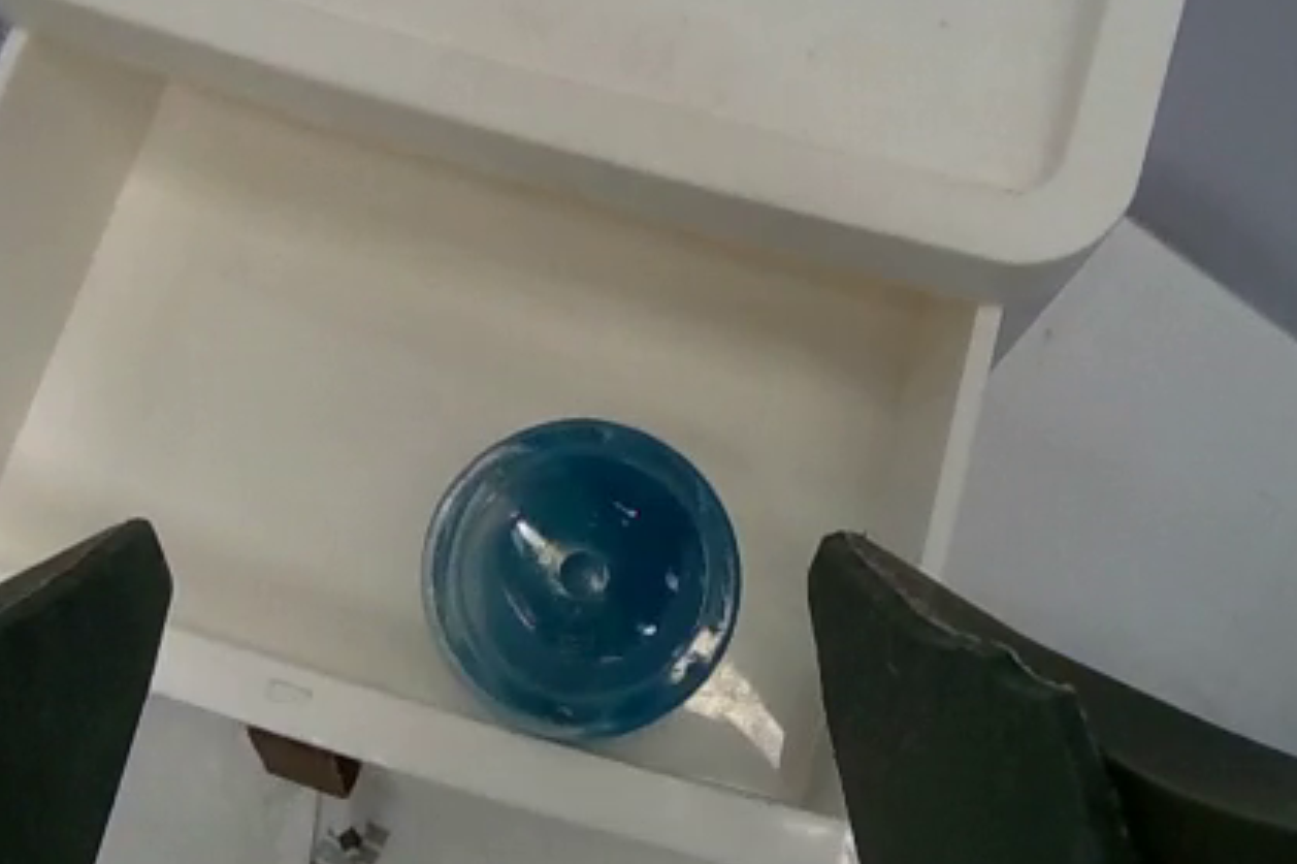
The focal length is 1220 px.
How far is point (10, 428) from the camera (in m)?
0.323
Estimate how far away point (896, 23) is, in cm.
26.6
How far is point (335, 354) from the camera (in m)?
0.333
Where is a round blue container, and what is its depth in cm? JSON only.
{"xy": [580, 549], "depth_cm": 24.6}
